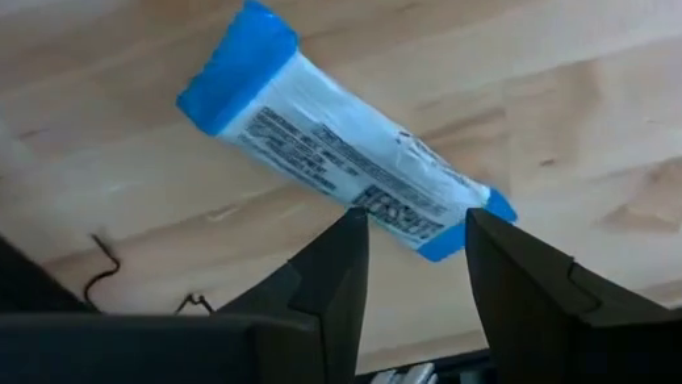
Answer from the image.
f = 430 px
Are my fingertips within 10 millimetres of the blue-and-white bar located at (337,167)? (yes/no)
no
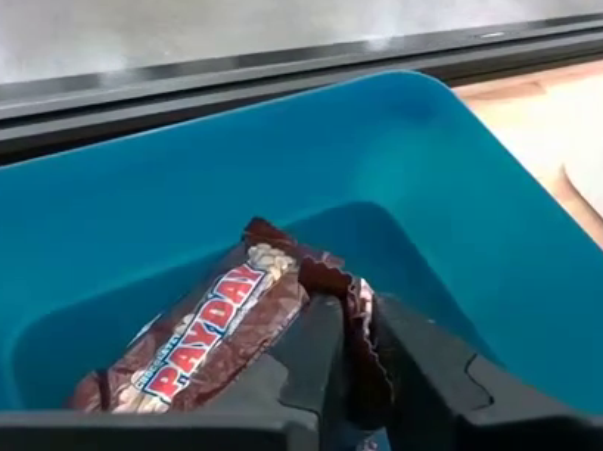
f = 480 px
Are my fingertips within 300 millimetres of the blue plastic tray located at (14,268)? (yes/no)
yes
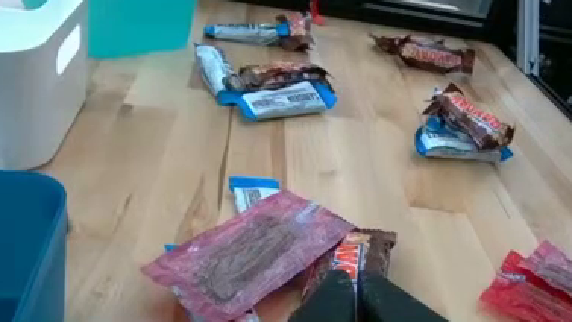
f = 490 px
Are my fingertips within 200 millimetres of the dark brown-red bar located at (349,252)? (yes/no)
yes
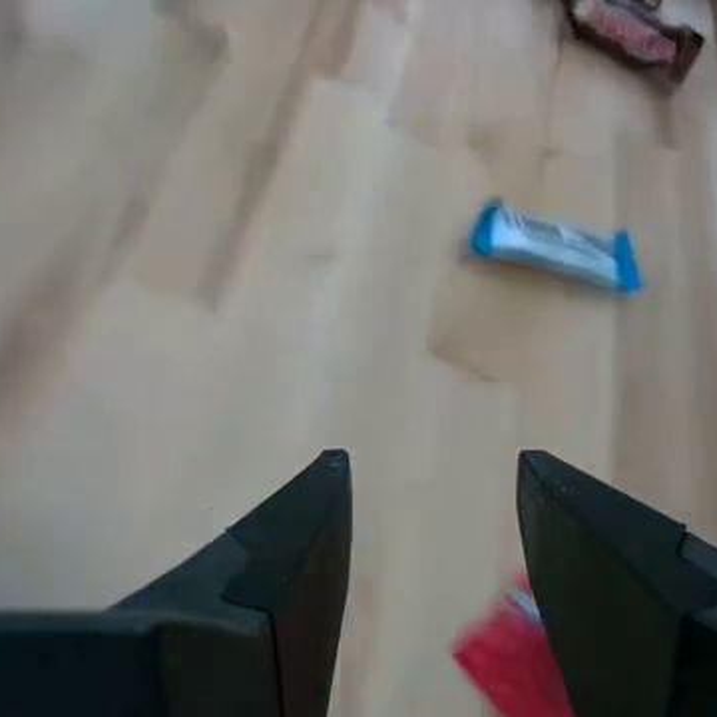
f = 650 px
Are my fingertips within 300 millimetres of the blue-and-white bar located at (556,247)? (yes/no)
yes
